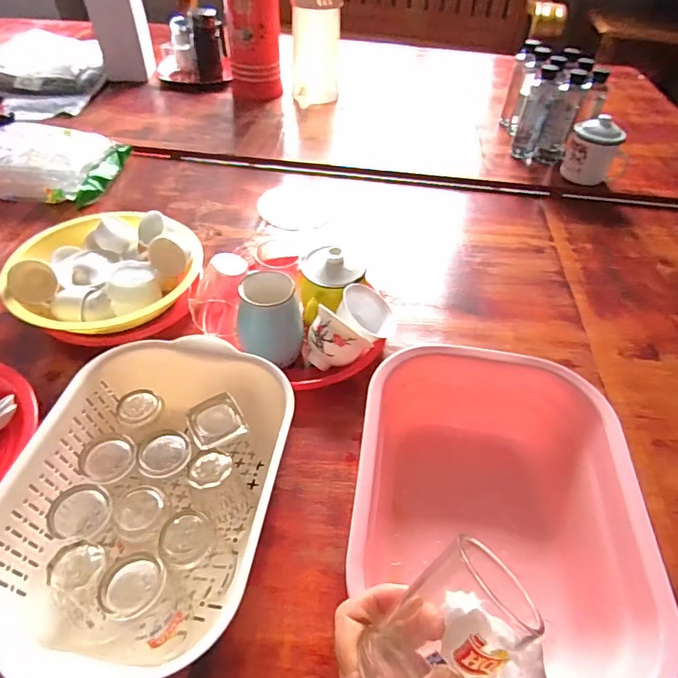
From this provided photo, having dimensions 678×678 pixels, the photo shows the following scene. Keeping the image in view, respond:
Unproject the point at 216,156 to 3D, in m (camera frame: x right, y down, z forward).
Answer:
(-0.262, -0.392, 0.998)

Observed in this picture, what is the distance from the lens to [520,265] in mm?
786

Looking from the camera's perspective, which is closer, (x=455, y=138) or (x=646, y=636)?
(x=646, y=636)

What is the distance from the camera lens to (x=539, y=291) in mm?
745

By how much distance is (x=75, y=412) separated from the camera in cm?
45.9

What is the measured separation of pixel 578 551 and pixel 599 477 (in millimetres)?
71

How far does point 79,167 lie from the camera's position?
2.755 feet

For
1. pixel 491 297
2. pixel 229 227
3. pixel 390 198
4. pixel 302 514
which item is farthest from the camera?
pixel 390 198

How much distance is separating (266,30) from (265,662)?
1.247 m

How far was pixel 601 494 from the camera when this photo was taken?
42.0 cm

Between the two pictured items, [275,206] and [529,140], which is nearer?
[275,206]

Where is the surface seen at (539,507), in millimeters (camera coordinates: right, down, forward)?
(207, 174, 480)

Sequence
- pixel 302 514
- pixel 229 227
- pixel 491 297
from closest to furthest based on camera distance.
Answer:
pixel 302 514 → pixel 491 297 → pixel 229 227

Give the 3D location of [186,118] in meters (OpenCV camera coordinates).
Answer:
(-0.364, -0.524, 1.107)

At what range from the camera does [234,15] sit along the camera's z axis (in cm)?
108.1

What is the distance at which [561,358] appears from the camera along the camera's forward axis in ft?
2.060

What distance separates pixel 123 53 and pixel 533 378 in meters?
1.277

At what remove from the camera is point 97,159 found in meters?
0.901

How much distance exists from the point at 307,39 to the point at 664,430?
1.122 meters

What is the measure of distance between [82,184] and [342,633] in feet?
2.873

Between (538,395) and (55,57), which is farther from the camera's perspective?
(55,57)

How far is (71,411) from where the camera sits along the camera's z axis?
45.3 cm

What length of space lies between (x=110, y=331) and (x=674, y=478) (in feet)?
2.258
